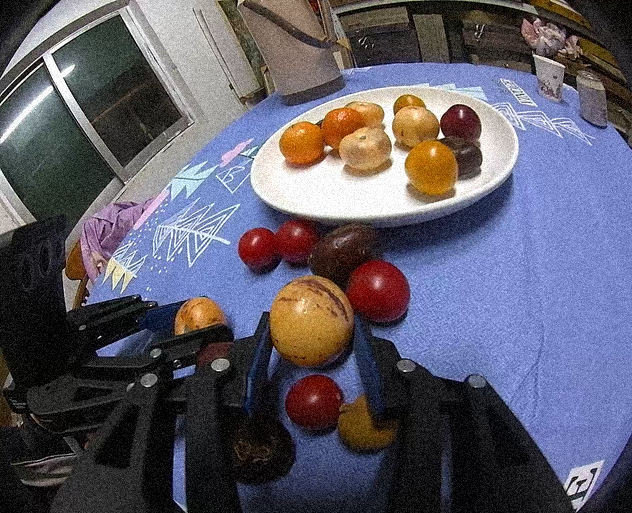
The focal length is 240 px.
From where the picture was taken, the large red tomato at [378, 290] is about 11 cm away.
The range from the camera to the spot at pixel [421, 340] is 11 cm.
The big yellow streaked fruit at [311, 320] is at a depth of 10 cm.
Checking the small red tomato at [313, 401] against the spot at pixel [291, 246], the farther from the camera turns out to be the spot at pixel [291, 246].
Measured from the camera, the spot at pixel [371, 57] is 101 cm away.
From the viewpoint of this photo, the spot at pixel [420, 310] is 12 cm away.
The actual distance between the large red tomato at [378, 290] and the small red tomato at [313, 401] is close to 6 cm.
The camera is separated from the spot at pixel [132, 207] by 73 cm.
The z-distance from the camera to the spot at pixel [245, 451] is 8 cm.
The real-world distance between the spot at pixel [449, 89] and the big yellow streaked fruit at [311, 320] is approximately 45 cm.
